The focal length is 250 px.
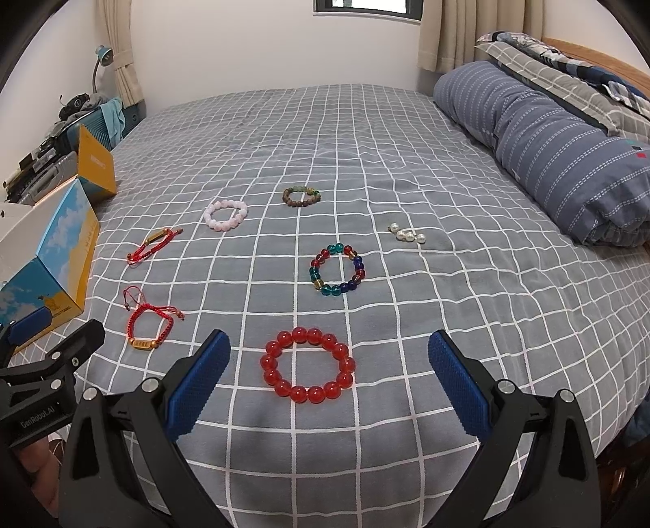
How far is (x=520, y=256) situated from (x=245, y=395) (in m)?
0.365

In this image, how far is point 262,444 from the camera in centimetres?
14.6

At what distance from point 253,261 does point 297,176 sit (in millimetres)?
220

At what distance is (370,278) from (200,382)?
0.207m

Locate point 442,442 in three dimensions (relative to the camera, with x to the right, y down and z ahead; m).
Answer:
(0.086, 0.138, 0.144)

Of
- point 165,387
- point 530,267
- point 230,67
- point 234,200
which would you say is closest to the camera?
point 165,387

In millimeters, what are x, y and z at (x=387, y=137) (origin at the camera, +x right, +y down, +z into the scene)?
(150, -340, 599)

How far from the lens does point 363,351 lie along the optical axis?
8.13 inches

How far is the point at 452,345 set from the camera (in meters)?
0.095

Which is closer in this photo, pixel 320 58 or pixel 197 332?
pixel 197 332

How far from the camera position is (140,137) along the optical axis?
765mm

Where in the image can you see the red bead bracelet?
(308, 365)

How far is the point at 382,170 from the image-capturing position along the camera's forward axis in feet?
1.486

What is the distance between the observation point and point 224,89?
35.82 inches

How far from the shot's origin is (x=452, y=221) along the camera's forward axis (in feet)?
1.062

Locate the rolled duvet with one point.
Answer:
(540, 139)

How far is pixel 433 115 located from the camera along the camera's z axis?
0.764 meters

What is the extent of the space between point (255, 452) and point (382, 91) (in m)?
1.167

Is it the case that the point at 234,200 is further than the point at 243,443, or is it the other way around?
the point at 234,200
